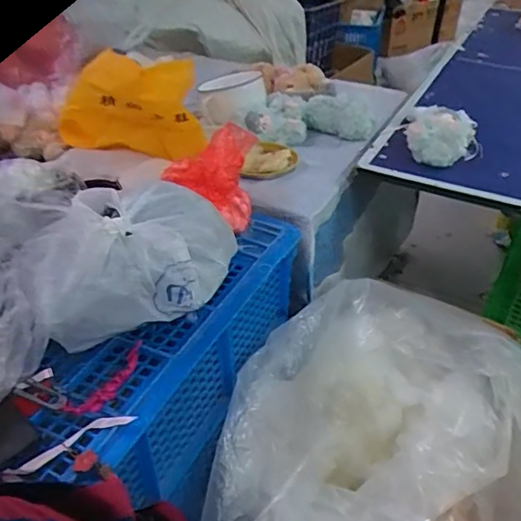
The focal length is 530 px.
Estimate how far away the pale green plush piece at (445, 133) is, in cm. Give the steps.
Endpoints: (403, 133), (476, 133)
Real size ≈ 13.1 cm
Size in the image = 476 - 403 = 73 px
Distance = focal length · real size / size in the image = 530 · 13.1 / 73 = 95.1 cm
